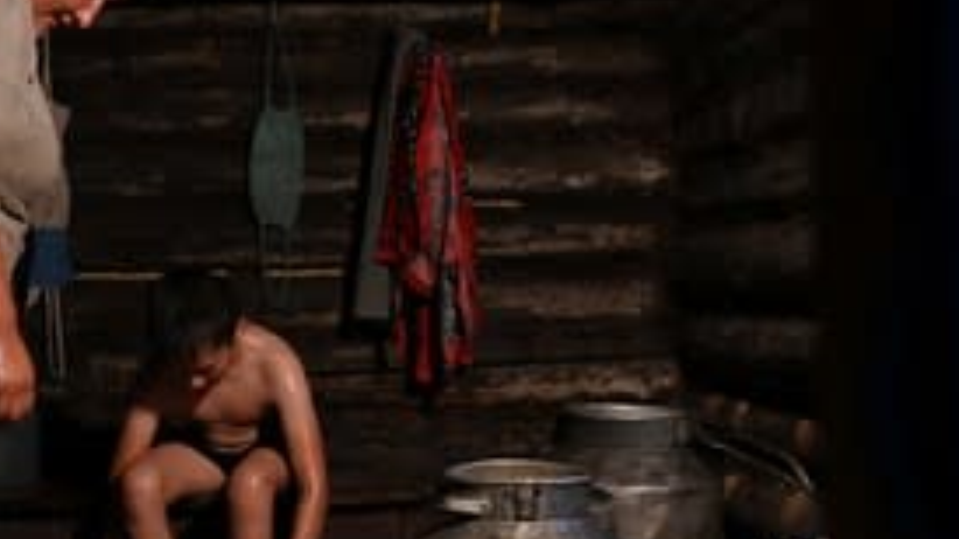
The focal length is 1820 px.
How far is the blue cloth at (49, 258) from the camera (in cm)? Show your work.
Edges: (48, 228), (48, 288)
Actual size ≈ 23.9 cm
Size in pixels = 288 - 228 = 60 px
Distance = focal length × actual size / size in pixels = 1820 × 23.9 / 60 = 725.0 cm
